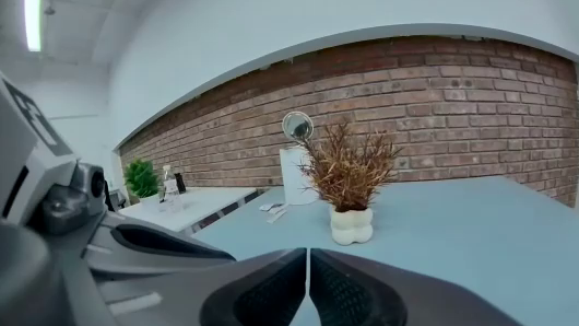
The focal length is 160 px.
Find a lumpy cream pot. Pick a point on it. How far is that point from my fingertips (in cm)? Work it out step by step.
Where the fingertips would meet: at (297, 246), depth ~ 10.7 cm
Lumpy cream pot: at (352, 226), depth ~ 33.3 cm
Forward = object depth - fingertip depth = 33.3 - 10.7 = 22.6 cm
Right of the fingertips ~ 10.2 cm
Down from the fingertips ~ 7.1 cm
Straight-line distance = sqrt(forward**2 + right**2 + down**2) = sqrt(22.6**2 + 10.2**2 + 7.1**2) = 25.8 cm
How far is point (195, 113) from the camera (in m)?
1.106
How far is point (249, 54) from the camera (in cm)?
71.6
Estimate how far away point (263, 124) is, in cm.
91.4
